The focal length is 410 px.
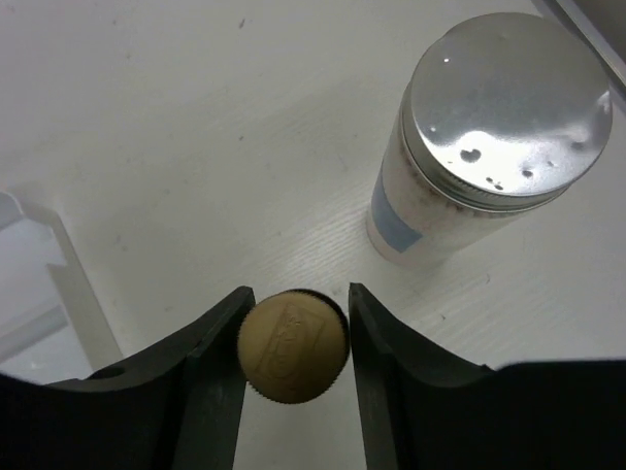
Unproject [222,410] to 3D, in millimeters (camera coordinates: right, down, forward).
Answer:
(-23, 45, 103)

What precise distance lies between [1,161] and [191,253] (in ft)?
0.504

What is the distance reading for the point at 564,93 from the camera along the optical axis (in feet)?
0.379

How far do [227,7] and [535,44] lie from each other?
25.2 cm

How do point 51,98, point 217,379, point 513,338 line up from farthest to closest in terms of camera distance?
point 51,98 > point 513,338 > point 217,379

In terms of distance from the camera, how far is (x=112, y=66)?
29.5 cm

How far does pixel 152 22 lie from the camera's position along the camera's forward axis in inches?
11.88

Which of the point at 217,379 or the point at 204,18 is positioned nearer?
the point at 217,379

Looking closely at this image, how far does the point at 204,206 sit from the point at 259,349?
185mm

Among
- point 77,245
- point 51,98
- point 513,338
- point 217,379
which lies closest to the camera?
point 217,379

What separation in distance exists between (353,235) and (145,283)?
137mm

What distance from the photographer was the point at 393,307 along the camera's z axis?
25.1 cm

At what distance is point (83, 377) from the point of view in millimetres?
247

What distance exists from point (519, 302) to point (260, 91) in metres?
0.222

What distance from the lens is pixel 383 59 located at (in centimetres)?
28.9

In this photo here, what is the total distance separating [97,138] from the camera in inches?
11.13

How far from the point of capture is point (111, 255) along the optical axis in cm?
26.5

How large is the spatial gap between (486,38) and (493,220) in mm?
55

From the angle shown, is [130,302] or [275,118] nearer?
[130,302]

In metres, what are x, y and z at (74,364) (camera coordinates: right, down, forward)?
(-0.148, 0.081, 0.249)

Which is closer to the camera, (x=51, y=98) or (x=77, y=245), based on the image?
(x=77, y=245)

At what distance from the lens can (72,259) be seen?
10.31 inches

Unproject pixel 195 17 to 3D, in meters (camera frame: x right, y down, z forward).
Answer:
(-0.087, -0.162, 0.302)
